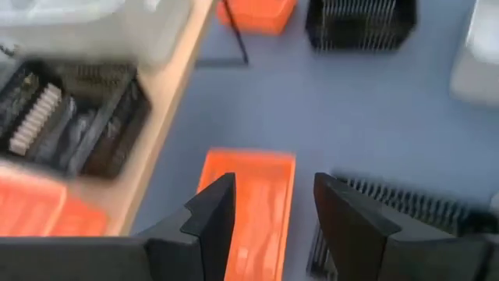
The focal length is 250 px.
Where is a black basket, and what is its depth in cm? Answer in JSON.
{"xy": [351, 24], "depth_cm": 41.0}
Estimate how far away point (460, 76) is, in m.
0.331
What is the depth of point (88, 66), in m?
0.239
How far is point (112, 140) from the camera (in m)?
0.211
